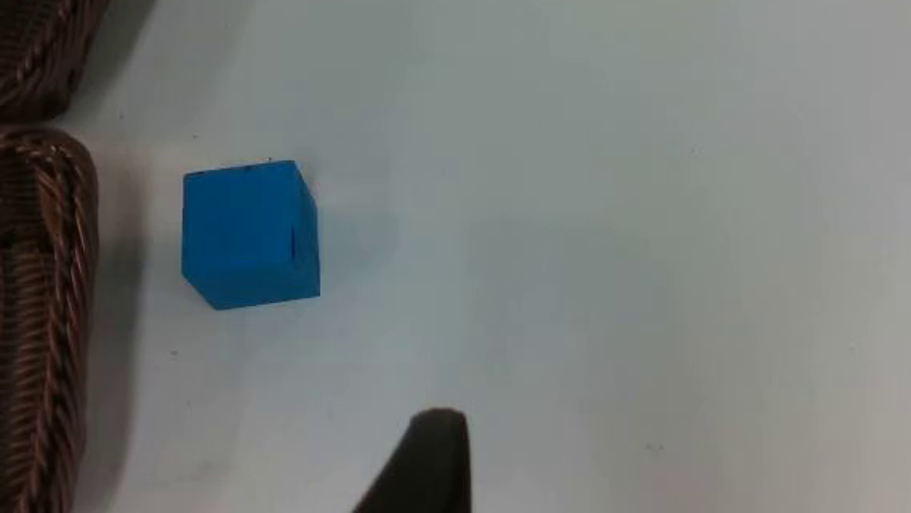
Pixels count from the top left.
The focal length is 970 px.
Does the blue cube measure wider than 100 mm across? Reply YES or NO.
NO.
